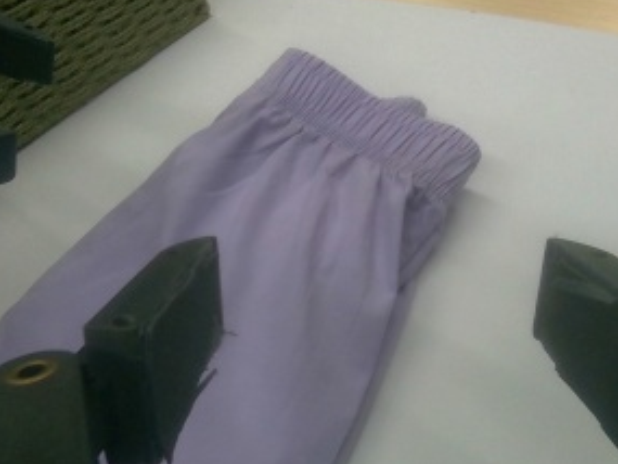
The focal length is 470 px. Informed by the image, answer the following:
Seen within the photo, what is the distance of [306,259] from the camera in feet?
0.66

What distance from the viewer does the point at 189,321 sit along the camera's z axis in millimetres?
81

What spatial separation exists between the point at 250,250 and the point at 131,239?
0.07 m

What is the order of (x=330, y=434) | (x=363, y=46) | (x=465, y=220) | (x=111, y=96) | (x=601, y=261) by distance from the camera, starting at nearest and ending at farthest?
(x=601, y=261)
(x=330, y=434)
(x=465, y=220)
(x=363, y=46)
(x=111, y=96)

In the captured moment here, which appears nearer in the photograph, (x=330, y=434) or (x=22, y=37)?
(x=330, y=434)

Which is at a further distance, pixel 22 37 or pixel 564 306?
pixel 22 37

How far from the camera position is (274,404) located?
179mm

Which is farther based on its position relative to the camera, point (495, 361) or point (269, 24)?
point (269, 24)

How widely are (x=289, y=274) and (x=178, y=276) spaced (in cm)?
12.1

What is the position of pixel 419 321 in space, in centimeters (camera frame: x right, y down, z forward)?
(4.6, 3.7, 19.3)

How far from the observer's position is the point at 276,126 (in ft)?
0.81

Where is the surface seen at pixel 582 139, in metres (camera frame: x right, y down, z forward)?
(0.139, -0.047, 0.231)

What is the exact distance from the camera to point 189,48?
39.2 cm

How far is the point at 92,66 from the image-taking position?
1.193ft

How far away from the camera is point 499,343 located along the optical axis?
178 millimetres

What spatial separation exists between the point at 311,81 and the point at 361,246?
0.344 ft

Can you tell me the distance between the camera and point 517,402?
164mm

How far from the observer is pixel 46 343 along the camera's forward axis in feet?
0.72

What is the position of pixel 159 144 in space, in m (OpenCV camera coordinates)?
(-0.097, -0.058, 0.315)

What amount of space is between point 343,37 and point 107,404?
1.085ft

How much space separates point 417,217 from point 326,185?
46 mm

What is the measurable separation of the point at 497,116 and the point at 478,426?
0.558 feet

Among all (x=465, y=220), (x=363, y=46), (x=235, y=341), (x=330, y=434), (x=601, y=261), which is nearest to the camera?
(x=601, y=261)
